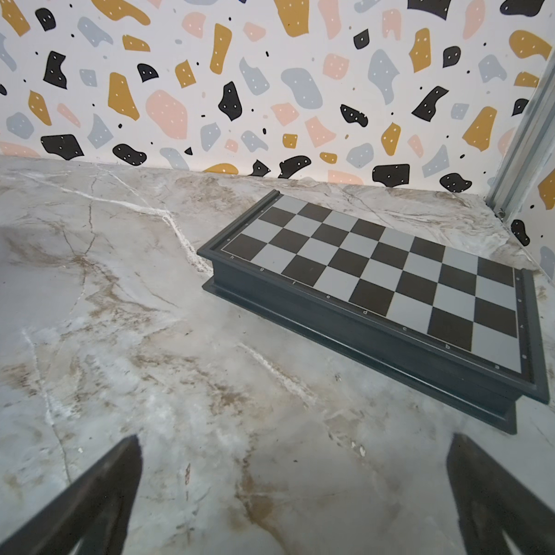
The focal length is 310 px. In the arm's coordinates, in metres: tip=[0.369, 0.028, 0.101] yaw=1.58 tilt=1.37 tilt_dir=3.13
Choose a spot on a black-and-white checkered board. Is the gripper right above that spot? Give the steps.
Black-and-white checkered board: at (436, 290)
Where the gripper would land: (279, 542)
Offset right in the picture ≈ 0.111 m
Offset up in the picture ≈ 0.131 m
Picture right, in the arm's axes = (cos(yaw), sin(yaw)) = (cos(1.58), sin(1.58)) = (-0.009, 1.000)
Picture up, in the arm's axes = (-sin(yaw), cos(yaw)) = (-1.000, -0.009)
Move = offset right · picture right + offset up · picture up = 0.111 · (-0.009, 1.000) + 0.131 · (-1.000, -0.009) = (-0.132, 0.110) m
Target = tip + move = (0.369, 0.028) + (-0.132, 0.110) = (0.237, 0.138) m
Length of the move = √((-0.132)² + 0.110²) = 0.172 m
Lined up (within 0.02 m)? 0.172 ≥ 0.02, so no
